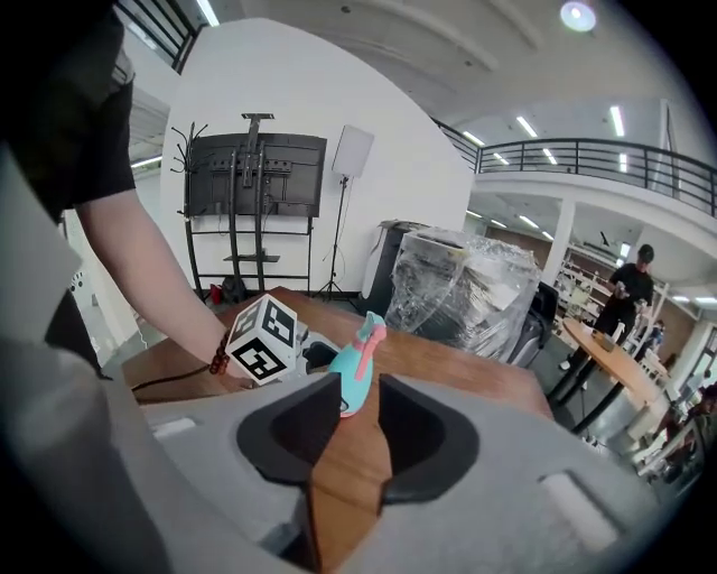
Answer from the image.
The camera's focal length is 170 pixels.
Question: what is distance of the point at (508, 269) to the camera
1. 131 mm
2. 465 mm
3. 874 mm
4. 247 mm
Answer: 2.

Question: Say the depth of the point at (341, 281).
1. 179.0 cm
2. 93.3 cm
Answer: 1.

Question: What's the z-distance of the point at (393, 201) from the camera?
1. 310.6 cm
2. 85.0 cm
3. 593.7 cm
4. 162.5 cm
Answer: 4.

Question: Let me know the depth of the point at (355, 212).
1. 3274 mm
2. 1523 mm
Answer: 2.

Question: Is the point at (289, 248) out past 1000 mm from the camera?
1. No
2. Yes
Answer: 2.

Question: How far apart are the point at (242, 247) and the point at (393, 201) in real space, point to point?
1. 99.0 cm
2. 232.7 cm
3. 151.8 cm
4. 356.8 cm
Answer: 3.

